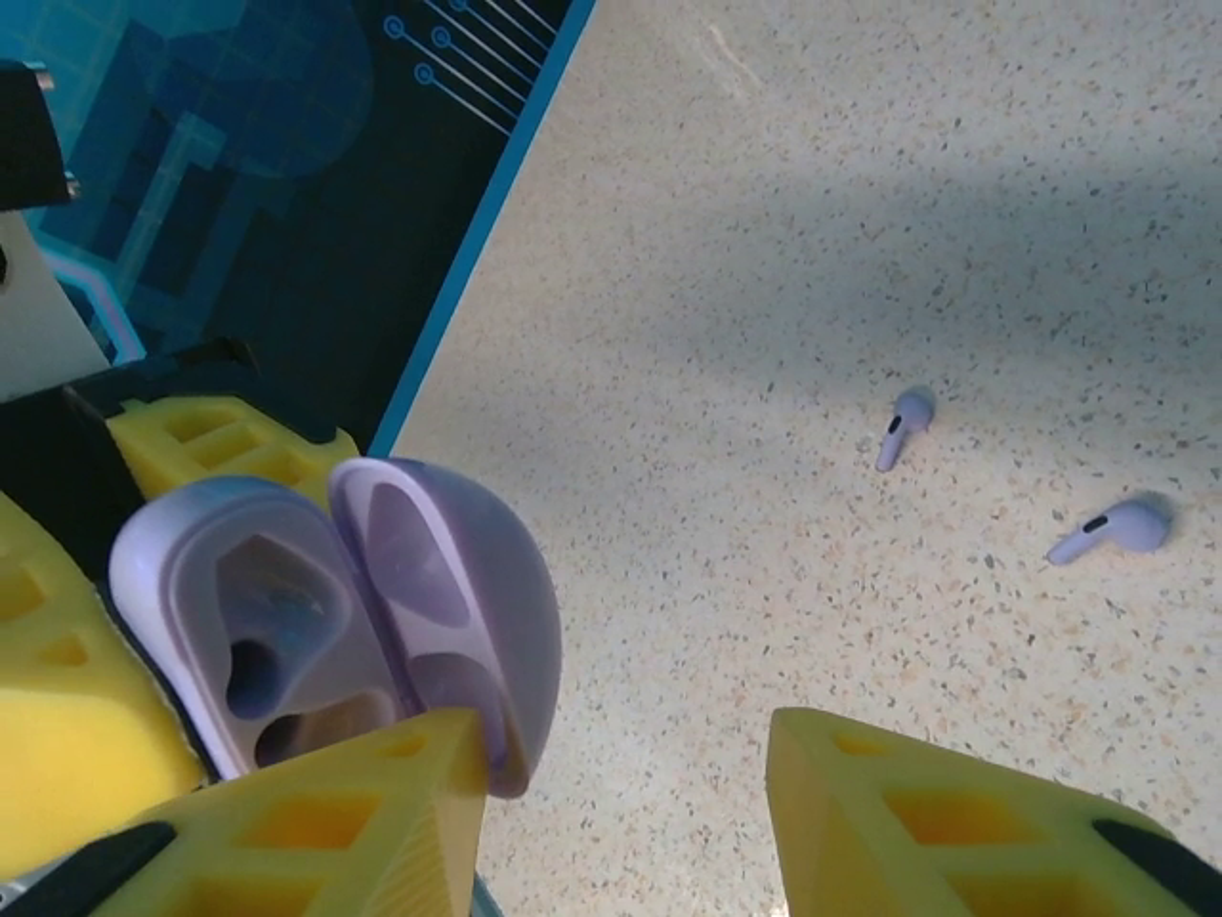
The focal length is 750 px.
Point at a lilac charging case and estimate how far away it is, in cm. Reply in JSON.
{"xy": [298, 629], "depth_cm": 8.4}
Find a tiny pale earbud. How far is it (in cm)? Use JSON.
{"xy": [1135, 524], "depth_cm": 22.1}
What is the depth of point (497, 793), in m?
0.091
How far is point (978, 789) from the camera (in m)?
0.069
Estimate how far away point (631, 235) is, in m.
0.499
